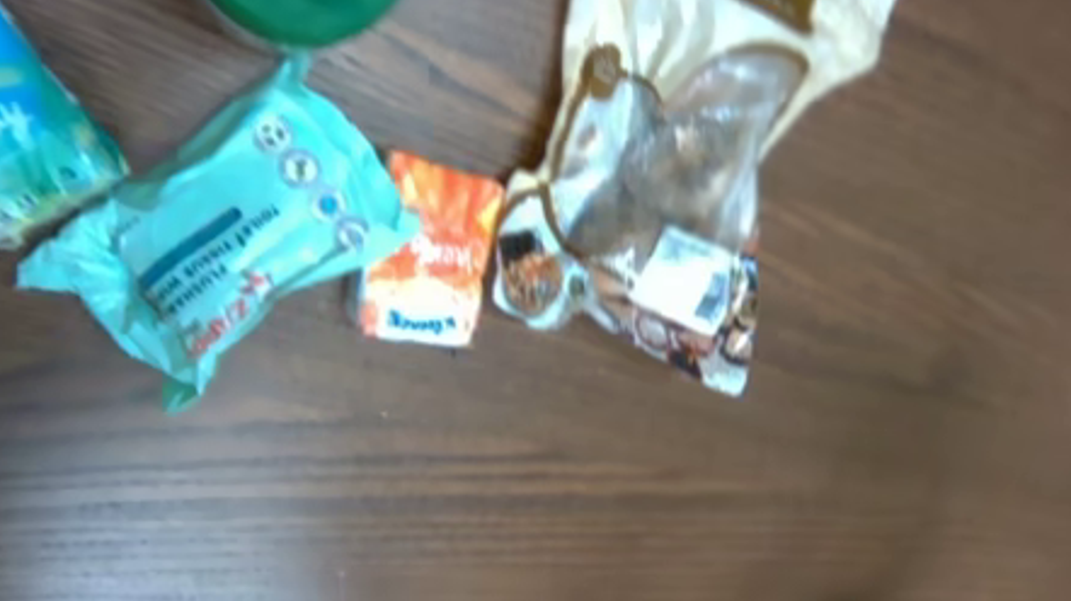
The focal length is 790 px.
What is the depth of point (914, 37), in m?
0.42
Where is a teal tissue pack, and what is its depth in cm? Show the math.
Location: (270, 212)
Edge pixels: (108, 328), (365, 138)
Size in pixels = √((365 − 108)² + (328 − 138)²) = 320 px
Actual size ≈ 12.0 cm
Distance from the camera = focal length × actual size ÷ size in pixels = 790 × 12.0 ÷ 320 = 29.6 cm
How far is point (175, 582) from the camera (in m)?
0.35
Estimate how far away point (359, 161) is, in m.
0.30
